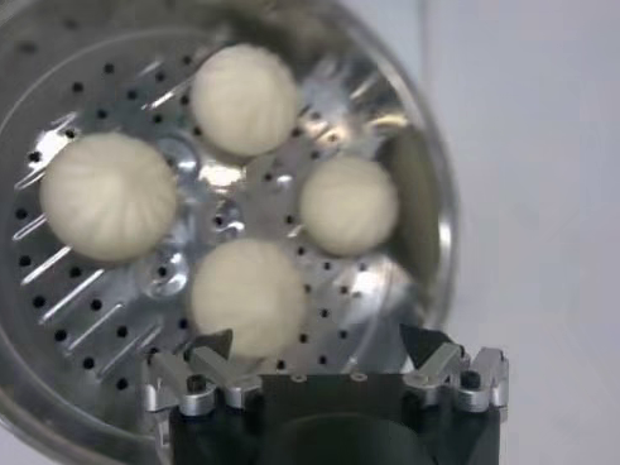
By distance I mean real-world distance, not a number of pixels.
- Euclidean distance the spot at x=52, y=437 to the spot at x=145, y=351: 0.083 m
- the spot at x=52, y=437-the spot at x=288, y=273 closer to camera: the spot at x=52, y=437
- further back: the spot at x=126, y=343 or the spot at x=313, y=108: the spot at x=313, y=108
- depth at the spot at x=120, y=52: 0.285 m
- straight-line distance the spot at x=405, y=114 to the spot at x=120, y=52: 0.205 m
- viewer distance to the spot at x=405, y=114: 0.308 m
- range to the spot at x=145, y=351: 0.253 m
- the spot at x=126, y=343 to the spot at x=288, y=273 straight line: 0.107 m
